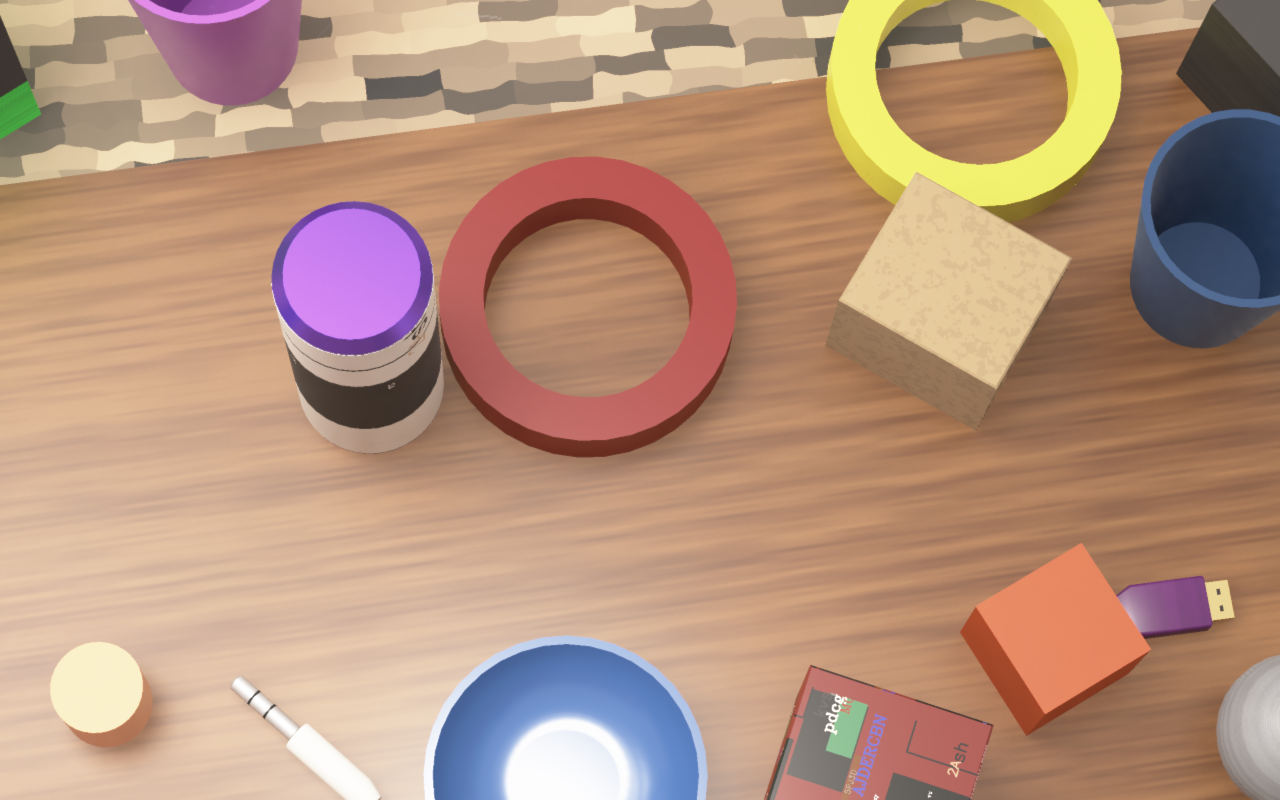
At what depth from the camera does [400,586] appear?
1.161m

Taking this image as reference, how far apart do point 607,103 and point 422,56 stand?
0.072 m

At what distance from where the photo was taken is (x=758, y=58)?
4.009 ft

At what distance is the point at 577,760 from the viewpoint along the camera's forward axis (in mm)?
1142

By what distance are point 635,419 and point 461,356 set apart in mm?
67

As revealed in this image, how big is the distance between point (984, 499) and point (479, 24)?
26.3 centimetres

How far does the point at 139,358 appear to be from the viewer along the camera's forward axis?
1182mm

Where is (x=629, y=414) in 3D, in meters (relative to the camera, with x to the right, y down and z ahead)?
(-0.004, 0.005, 1.157)

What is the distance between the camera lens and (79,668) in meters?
1.119

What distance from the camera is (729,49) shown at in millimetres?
1222

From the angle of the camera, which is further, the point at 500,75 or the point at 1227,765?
the point at 500,75

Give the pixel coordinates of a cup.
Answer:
[1210,230]

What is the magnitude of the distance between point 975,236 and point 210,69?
28.2cm

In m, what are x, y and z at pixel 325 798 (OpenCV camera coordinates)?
(-0.111, 0.141, 1.140)

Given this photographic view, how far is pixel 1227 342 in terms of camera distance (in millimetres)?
1192

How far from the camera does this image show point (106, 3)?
1220 mm
